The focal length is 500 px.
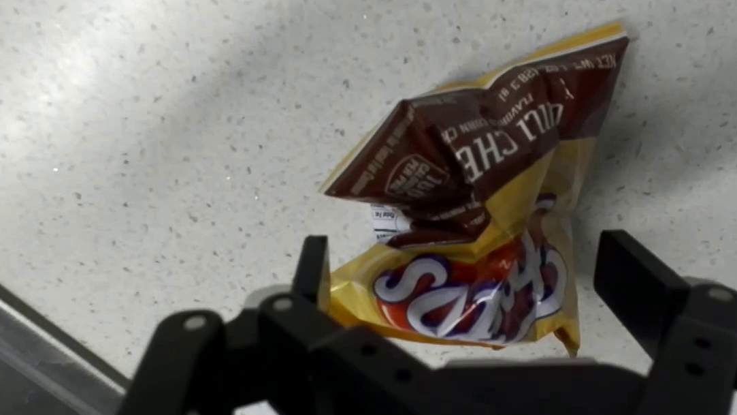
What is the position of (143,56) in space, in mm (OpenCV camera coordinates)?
(-89, -60, 196)

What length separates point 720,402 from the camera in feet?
0.25

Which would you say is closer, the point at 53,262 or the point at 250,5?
the point at 250,5

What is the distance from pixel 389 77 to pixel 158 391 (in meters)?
0.14

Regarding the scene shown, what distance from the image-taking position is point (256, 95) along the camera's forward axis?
200 mm

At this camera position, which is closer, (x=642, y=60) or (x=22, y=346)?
(x=642, y=60)

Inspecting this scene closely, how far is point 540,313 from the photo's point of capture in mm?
183

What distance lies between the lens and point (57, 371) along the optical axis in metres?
0.28

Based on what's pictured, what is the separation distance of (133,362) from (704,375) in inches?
10.56

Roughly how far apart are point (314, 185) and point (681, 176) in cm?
15.4

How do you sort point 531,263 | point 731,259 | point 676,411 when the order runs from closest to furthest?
point 676,411
point 531,263
point 731,259

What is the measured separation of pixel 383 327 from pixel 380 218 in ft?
0.15

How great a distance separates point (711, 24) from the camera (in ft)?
0.59

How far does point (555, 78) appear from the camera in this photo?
0.533 ft

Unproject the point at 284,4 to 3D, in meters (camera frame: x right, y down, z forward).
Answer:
(-0.032, -0.076, 0.184)

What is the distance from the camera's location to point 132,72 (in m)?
0.20

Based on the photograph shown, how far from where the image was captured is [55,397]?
28.9 cm

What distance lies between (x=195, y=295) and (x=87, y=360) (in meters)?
0.08

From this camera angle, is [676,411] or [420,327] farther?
[420,327]

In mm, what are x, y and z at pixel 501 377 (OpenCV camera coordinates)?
(24, 31, 90)

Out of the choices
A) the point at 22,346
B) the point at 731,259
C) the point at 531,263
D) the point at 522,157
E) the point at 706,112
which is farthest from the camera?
the point at 22,346

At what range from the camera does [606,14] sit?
0.588 feet

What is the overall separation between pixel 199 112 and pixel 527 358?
19.5 centimetres
